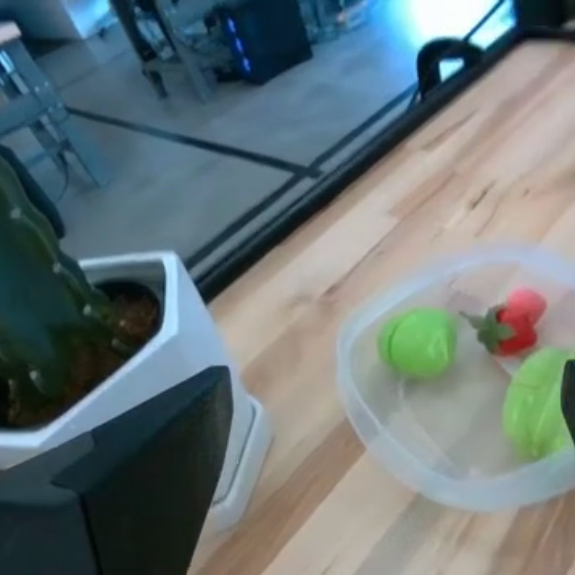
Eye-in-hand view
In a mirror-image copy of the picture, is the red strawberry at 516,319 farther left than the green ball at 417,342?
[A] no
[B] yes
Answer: [B]
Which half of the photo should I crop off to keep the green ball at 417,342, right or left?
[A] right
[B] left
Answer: [B]
